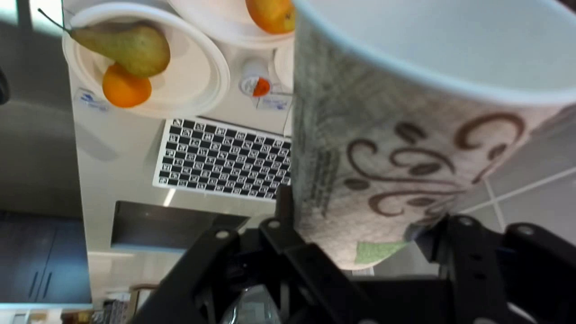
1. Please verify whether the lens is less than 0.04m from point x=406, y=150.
No.
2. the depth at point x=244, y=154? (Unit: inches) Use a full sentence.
In camera coordinates, point x=244, y=154 has a depth of 29.0in.
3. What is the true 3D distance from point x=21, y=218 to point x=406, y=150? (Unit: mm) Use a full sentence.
Measured in 3D, the distance from point x=21, y=218 to point x=406, y=150 is 3708mm.
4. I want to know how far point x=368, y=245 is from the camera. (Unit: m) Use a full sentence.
The depth of point x=368, y=245 is 0.136m.
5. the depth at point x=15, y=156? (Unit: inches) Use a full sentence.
Point x=15, y=156 appears at a camera distance of 84.2in.
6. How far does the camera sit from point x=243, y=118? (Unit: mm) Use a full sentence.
The estimated depth of point x=243, y=118 from the camera is 653mm.
